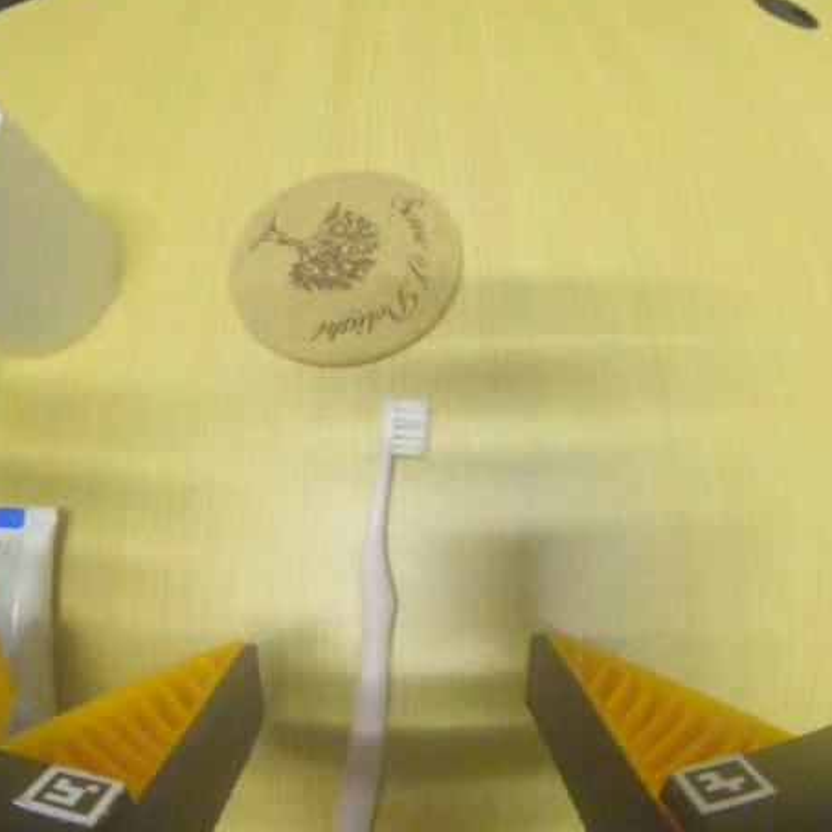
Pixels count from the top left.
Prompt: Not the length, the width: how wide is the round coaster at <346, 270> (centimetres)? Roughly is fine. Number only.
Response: 9

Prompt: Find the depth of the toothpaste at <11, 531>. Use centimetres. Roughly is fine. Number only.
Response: 18

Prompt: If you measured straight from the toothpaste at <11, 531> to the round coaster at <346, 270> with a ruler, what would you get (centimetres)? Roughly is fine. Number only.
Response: 17

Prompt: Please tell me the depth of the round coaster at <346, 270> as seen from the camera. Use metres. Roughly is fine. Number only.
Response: 0.22

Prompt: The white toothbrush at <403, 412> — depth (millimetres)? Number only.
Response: 200

